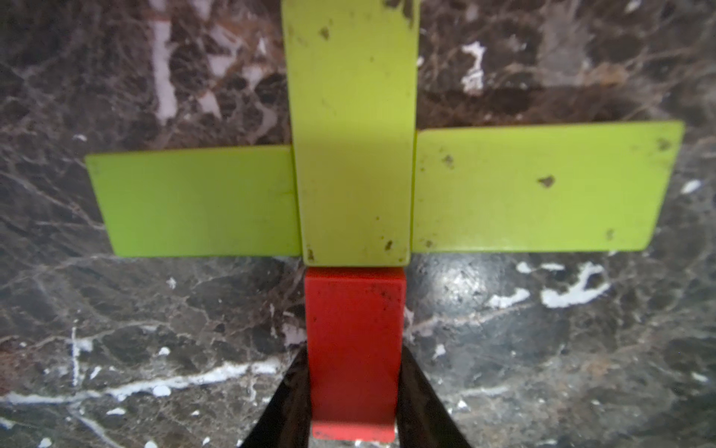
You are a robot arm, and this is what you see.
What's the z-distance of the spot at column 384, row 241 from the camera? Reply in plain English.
The camera is 67 mm from the spot at column 384, row 241.
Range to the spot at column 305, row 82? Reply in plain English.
I'd say 57 mm.
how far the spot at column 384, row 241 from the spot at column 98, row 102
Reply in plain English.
Looks like 94 mm.
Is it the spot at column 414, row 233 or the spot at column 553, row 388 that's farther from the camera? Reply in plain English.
It's the spot at column 553, row 388.
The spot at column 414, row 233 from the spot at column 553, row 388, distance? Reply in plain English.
About 89 mm apart.
